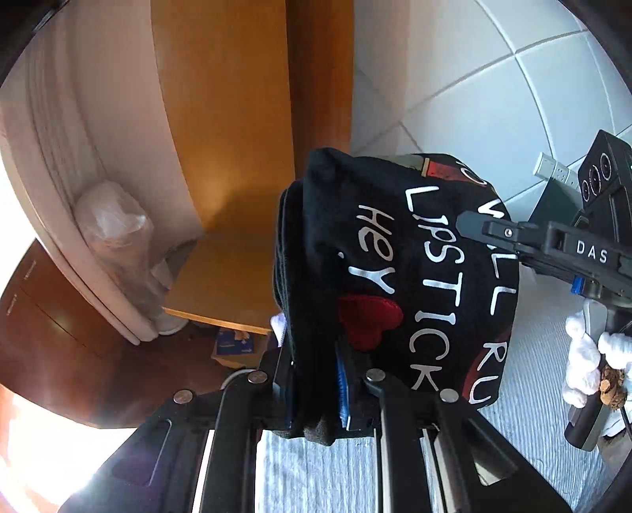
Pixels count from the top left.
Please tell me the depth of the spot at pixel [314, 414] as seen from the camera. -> about 87mm
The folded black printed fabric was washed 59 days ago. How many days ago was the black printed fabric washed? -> It was washed 59 days ago.
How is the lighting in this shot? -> The scene is mostly well lit, but the lower left is overexposed with a bright glare on the floor.
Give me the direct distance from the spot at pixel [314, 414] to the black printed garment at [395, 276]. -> about 77mm
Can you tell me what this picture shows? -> A black gripper reaches around a folded black printed garment on a pale textured surface, with a tiled wall, wooden furniture and another robotic gripper nearby.
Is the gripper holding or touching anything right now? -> The gripper's jaws are around a folded black cloth item with white lettering and red shapes on it.
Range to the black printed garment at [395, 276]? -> about 120mm
